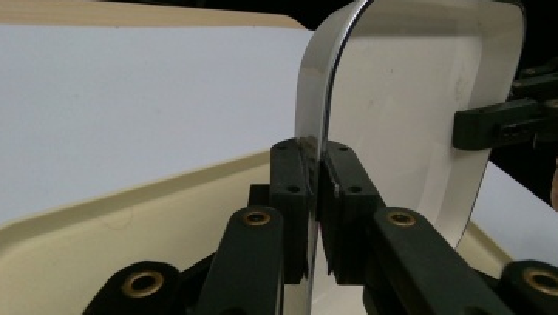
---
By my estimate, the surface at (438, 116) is 7.2 inches from the camera.
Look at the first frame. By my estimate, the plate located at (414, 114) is 6.9 inches from the camera.
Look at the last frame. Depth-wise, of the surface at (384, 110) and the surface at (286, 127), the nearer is the surface at (384, 110).
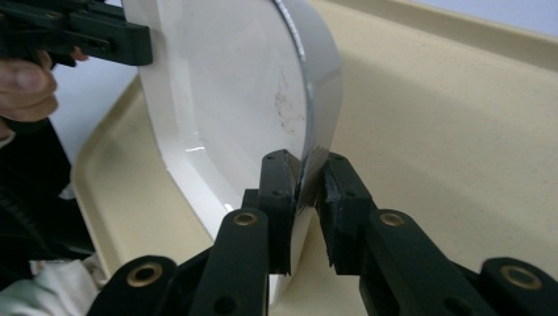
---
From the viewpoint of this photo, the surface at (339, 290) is 5.6 inches away.
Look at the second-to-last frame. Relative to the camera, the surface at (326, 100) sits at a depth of 3.8 inches.
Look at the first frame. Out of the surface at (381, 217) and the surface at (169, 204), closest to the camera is the surface at (381, 217).
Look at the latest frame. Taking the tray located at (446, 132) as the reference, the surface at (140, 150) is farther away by 4.4 inches.
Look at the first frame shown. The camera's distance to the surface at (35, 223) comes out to 7.2 inches.
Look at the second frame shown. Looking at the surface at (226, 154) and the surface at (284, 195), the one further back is the surface at (226, 154).
